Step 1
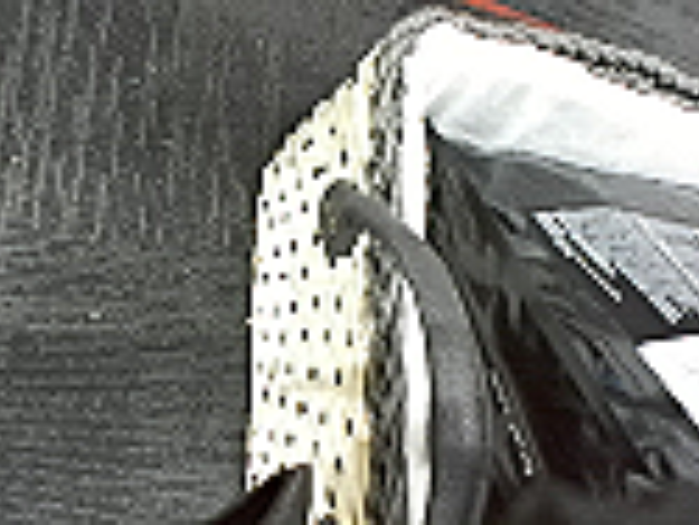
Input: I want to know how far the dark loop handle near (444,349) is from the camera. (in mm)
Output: 118 millimeters
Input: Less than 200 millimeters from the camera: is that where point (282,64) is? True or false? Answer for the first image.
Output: false
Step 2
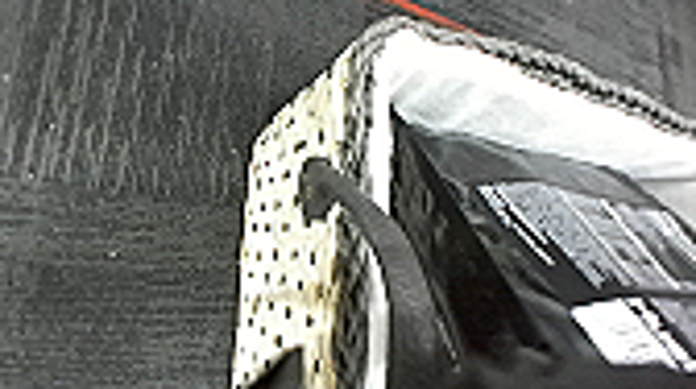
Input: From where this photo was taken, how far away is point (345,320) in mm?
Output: 143 millimeters
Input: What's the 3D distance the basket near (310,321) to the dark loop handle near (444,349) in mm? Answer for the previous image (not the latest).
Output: 117 millimeters
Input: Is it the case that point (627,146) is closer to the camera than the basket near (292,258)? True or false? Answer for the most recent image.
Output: false
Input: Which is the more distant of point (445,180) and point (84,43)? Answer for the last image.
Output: point (84,43)
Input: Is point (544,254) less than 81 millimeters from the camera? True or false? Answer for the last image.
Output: false
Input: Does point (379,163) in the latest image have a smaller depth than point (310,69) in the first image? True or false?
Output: true
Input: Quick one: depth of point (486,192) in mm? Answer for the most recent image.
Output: 193 millimeters
